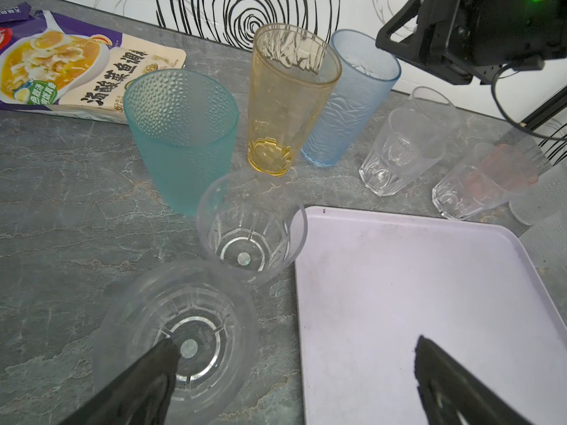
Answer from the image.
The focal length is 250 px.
How far sideways, vertically and forward or back is the soup packet from the tool tip?
left 0.287 m, up 0.100 m and forward 0.253 m

To aim at the teal tumbler near 183,154, where should the TCP go, across and up or down?
left 0.081 m and up 0.041 m

Quick one: depth of the teal tumbler near 183,154?
about 0.175 m

